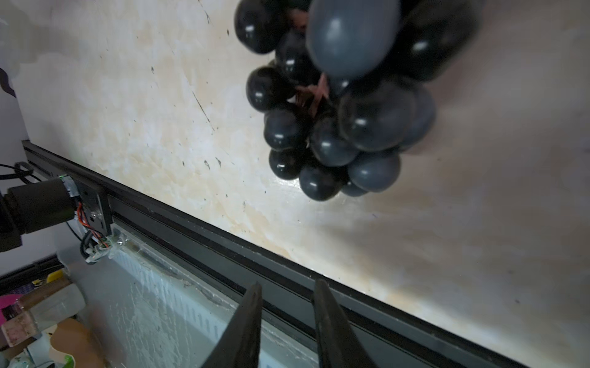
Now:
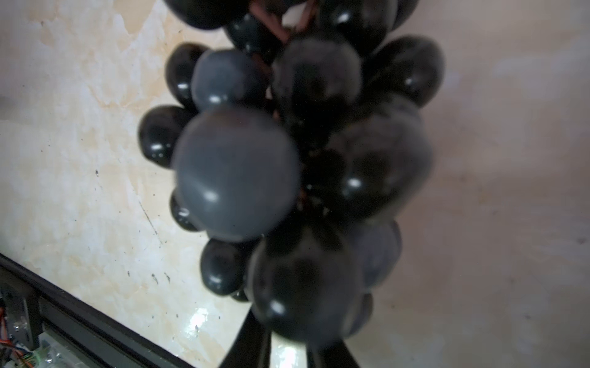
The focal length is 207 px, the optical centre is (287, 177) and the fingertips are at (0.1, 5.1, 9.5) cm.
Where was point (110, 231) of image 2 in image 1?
[166, 126]
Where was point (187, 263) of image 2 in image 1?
[237, 145]
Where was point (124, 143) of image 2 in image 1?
[178, 33]
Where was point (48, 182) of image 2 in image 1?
[108, 88]
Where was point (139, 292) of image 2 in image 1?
[192, 179]
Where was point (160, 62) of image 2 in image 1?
out of view
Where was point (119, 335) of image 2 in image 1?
[176, 218]
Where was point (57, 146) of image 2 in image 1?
[114, 49]
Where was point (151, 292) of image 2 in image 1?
[203, 177]
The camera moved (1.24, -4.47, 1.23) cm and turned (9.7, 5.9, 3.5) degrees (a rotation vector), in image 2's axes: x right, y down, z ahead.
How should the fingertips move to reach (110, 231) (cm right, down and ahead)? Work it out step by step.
Match in image 1: (166, 126)
Lens distortion: small, but non-square pixels can throw off triangulation
Estimated depth ≈ 16.4 cm
Right of the camera ≈ -14.0 cm
Down from the camera ≈ 4.1 cm
From the fingertips = (right, down, depth) − fingertips = (-14.0, 4.1, 16.4) − (0.1, 5.1, 9.5) = (-14.1, -1.0, 6.9) cm
If I closed now, would that point be between the fingertips? no
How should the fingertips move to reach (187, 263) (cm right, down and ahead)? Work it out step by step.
Match in image 1: (237, 145)
Lens distortion: small, but non-square pixels can throw off triangulation
Estimated depth ≈ 13.2 cm
Right of the camera ≈ -6.4 cm
Down from the camera ≈ 5.1 cm
From the fingertips = (right, down, depth) − fingertips = (-6.4, 5.1, 13.2) − (0.1, 5.1, 9.5) = (-6.5, 0.0, 3.7) cm
If I closed now, would that point be between the fingertips? no
